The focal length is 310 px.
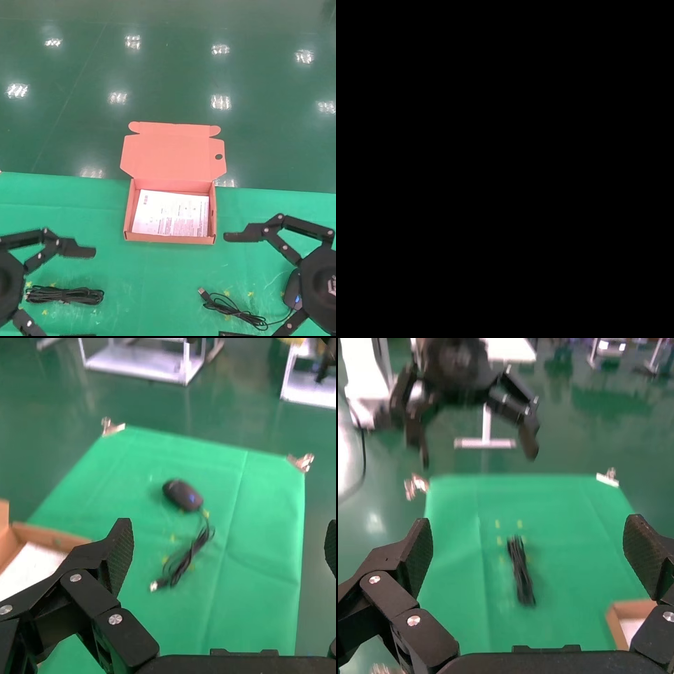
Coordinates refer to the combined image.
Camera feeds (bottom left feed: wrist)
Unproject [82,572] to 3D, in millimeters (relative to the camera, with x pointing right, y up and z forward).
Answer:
(-30, -24, 114)

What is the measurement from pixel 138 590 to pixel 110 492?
25.5cm

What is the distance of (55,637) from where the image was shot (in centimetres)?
10.9

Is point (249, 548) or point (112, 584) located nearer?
point (112, 584)

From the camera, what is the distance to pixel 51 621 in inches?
4.12

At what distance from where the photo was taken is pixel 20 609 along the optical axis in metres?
0.099

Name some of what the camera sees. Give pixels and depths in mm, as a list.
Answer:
- mouse [182, 493]: 666 mm

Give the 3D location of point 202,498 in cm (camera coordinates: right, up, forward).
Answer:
(7.7, 1.8, 67.2)

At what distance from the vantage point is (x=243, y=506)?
664 millimetres

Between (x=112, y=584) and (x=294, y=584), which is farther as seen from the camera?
(x=294, y=584)

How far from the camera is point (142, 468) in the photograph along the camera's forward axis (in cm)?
76.4

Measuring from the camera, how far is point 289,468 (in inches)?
28.86

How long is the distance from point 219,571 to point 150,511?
0.203 meters

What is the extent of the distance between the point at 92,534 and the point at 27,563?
0.124 meters

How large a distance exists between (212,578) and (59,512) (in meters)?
0.357

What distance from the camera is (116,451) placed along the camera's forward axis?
81.3 centimetres

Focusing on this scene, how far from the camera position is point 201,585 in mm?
549
